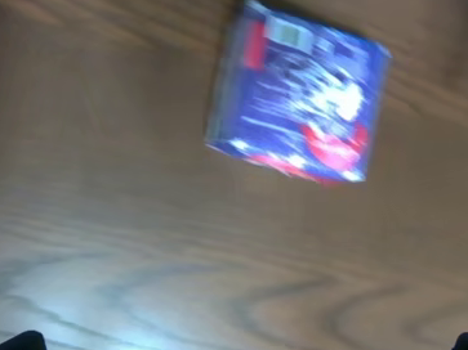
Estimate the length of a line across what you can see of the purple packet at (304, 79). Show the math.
Physical size: about 12.5 cm
Opposite edges: (279, 169), (321, 23)
Size in the image = sqrt((321 - 279)^2 + (169 - 23)^2) = 152 px
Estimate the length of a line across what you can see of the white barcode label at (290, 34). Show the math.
Physical size: about 4.0 cm
Opposite edges: (266, 26), (313, 42)
Size in the image = sqrt((313 - 266)^2 + (42 - 26)^2) = 50 px
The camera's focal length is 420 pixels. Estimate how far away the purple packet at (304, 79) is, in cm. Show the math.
Depth = focal length * physical size / size in the image = 420 * 12.5 / 152 = 34.5 cm
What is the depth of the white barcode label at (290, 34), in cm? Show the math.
Depth = focal length * physical size / size in the image = 420 * 4.0 / 50 = 33.6 cm
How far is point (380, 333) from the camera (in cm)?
43.6
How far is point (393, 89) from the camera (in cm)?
42.7
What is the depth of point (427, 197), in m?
0.44
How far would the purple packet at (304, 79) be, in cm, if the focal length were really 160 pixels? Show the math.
Depth = focal length * physical size / size in the image = 160 * 12.5 / 152 = 13.2 cm
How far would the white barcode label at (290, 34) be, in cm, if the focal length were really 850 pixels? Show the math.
Depth = focal length * physical size / size in the image = 850 * 4.0 / 50 = 68.0 cm
